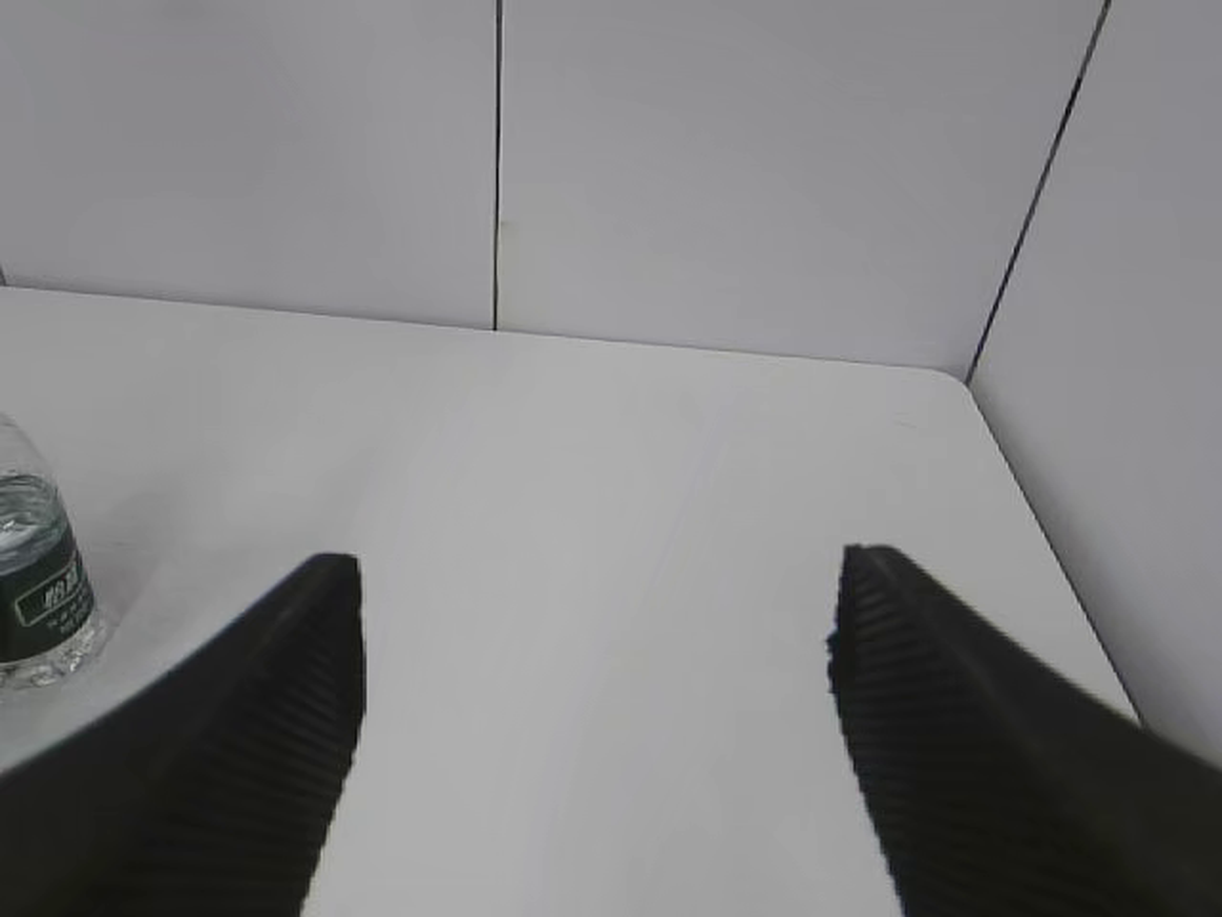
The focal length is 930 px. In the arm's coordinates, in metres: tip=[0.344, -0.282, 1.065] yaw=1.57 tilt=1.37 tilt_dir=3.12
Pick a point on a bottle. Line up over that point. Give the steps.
Bottle: pixel (39, 572)
Where the gripper would land: below the image
Error right in the image ≈ -0.216 m
Error up in the image ≈ 0.220 m
Image right, in the arm's axes = (cos(yaw), sin(yaw)) = (cos(1.57), sin(1.57)) = (0.001, 1.000)
Image up, in the arm's axes = (-sin(yaw), cos(yaw)) = (-1.000, 0.001)
Move = error right * image right + error up * image up = -0.216 * (0.001, 1.000) + 0.220 * (-1.000, 0.001) = (-0.220, -0.216) m
Goal = tip + move = (0.344, -0.282) + (-0.220, -0.216) = (0.124, -0.498) m
Length of the move = sqrt((-0.220)^2 + (-0.216)^2) = 0.308 m
Lined up before moving (within 0.02 m)? 0.308 >= 0.02, so no
